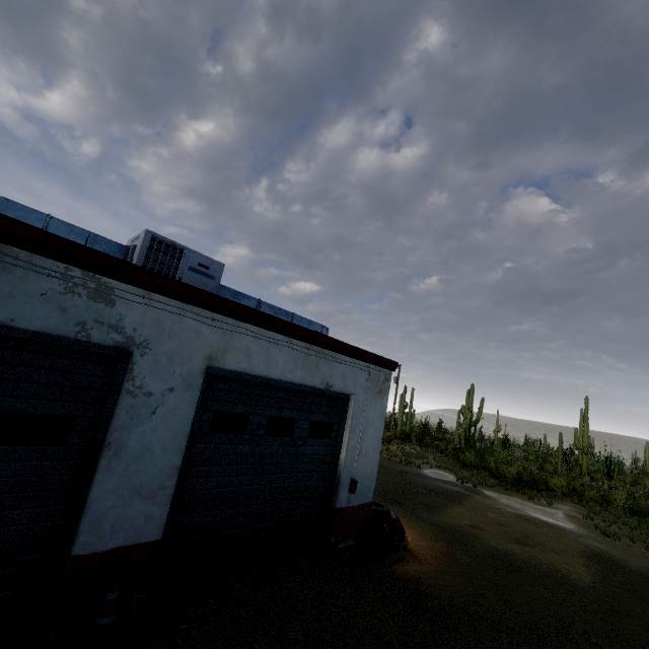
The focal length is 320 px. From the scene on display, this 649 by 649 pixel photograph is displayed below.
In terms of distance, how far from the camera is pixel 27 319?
3.43 meters

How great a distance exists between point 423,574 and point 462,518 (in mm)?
6388

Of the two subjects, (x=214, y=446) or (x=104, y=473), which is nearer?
(x=104, y=473)

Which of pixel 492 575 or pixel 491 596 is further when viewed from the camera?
pixel 492 575

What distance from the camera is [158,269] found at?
5.25 m

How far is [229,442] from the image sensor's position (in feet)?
17.4

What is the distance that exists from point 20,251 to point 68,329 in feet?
2.96

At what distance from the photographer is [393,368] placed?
8383 millimetres

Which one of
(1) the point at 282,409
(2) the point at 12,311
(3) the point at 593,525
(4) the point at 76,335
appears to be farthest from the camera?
(3) the point at 593,525

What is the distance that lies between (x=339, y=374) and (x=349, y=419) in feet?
3.61

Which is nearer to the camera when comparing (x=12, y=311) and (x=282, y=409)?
(x=12, y=311)

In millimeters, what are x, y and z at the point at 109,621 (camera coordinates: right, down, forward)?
(-2358, 3246, 3551)

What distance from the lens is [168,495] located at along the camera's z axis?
14.6ft

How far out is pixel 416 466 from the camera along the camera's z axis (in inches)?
891

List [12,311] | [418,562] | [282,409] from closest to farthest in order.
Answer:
1. [12,311]
2. [282,409]
3. [418,562]

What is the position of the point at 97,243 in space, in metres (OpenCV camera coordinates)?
(-3.43, -1.22, 4.91)

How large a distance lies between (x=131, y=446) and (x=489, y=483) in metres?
22.7

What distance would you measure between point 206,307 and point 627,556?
54.2ft

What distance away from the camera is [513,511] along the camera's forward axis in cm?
1490

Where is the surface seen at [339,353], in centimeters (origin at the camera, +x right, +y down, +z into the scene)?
(31, 61, 687)

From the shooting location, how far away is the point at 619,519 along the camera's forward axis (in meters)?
18.9

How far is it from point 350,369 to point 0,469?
5.53m

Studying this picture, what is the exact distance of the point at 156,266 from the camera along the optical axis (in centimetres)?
523
